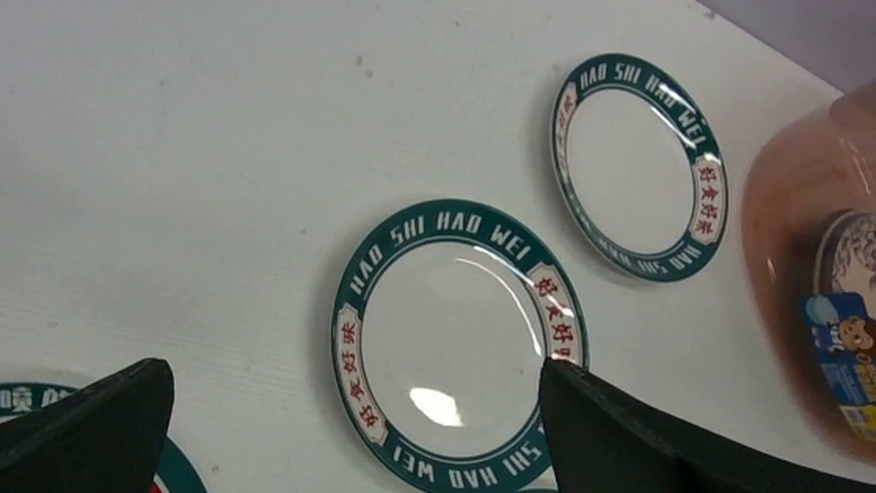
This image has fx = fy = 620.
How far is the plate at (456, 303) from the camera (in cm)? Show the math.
Real span ≈ 19.5 cm
Edges: (405, 480), (502, 213)
Span in pixels = sqrt((502 - 405)^2 + (480 - 213)^2) = 284 px
Distance from the camera = focal length * real span / span in pixels = 620 * 19.5 / 284 = 42.6 cm
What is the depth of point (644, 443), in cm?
9.3
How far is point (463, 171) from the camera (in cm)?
45.2
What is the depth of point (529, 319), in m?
0.45
